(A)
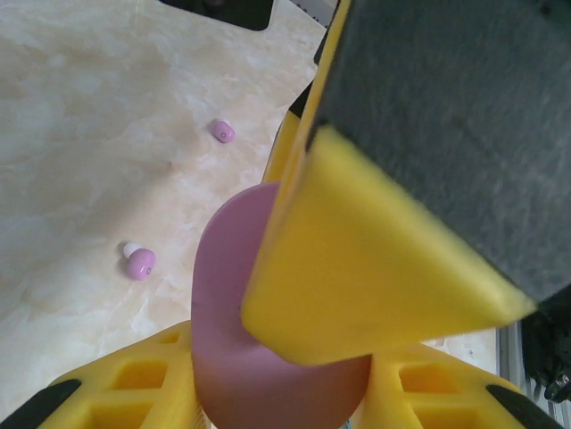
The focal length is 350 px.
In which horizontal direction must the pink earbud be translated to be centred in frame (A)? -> right
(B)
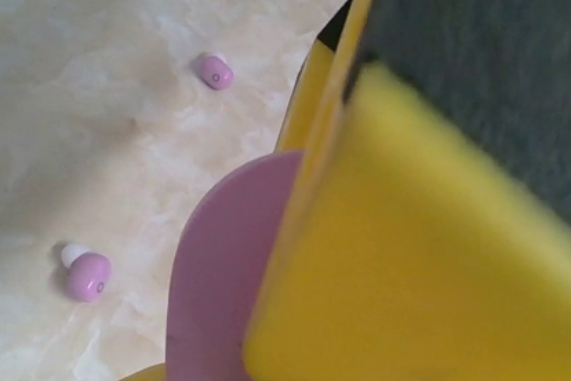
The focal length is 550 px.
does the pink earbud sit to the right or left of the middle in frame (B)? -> left
